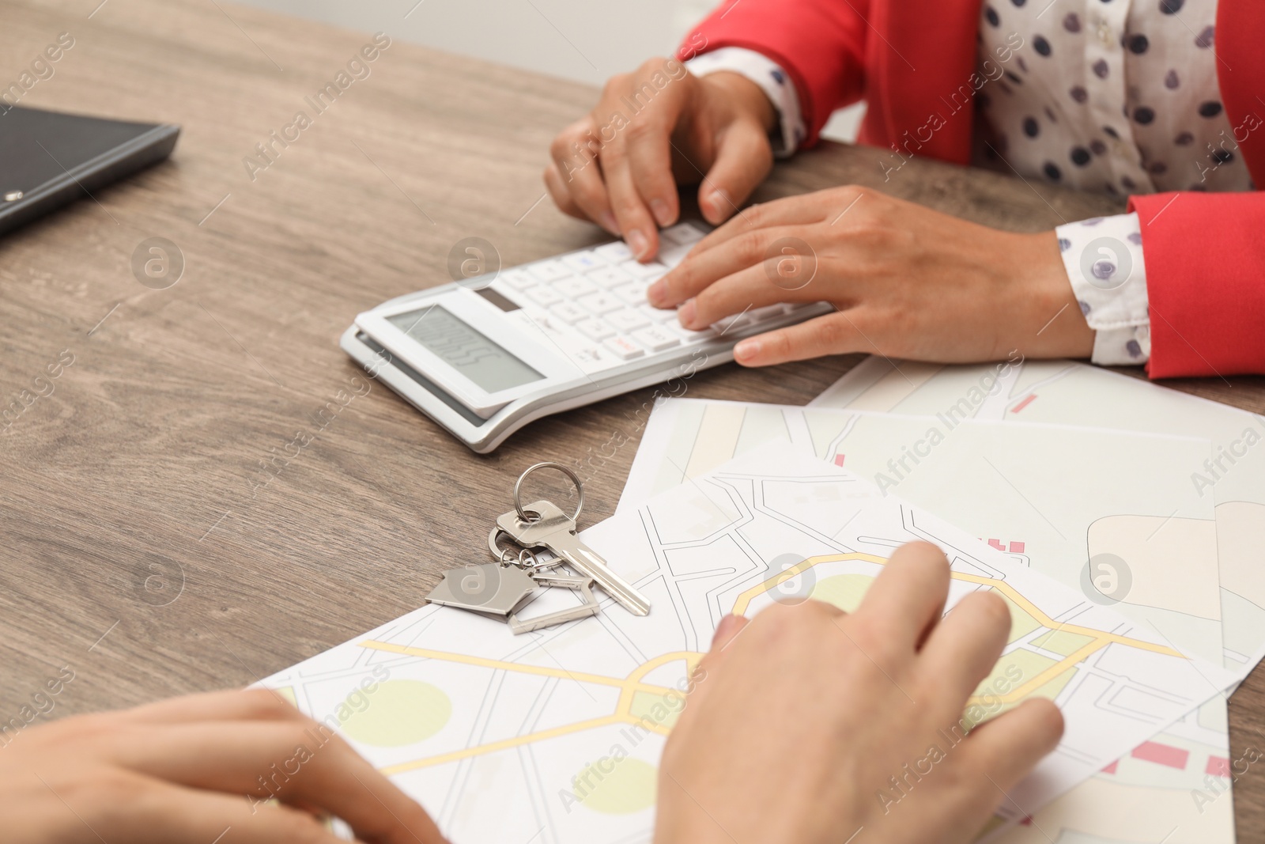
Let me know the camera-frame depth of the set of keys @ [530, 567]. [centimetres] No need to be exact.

44 centimetres.

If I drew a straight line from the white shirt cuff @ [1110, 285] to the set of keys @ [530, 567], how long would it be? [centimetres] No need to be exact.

25 centimetres.

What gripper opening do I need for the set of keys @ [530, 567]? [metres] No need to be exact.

0.05 metres.

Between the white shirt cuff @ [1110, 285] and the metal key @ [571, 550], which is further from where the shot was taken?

The white shirt cuff.

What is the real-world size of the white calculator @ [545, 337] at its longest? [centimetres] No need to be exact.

18 centimetres.

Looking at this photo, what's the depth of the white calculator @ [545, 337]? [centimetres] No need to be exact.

52 centimetres.

